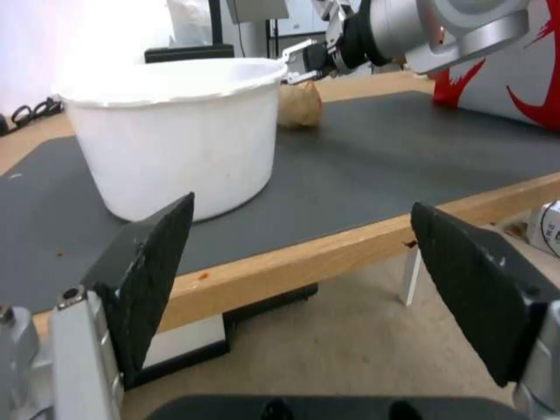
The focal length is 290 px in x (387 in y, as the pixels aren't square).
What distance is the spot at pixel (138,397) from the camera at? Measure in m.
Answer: Its depth is about 1.030 metres.
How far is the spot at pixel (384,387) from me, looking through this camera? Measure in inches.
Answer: Maybe 40.3 inches.
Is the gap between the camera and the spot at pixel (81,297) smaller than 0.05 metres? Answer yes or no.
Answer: no
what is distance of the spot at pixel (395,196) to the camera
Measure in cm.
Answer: About 31.8 centimetres.
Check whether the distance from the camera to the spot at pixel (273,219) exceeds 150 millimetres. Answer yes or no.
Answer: yes
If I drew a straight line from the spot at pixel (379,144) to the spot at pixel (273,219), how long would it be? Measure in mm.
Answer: About 227 millimetres, straight-line.
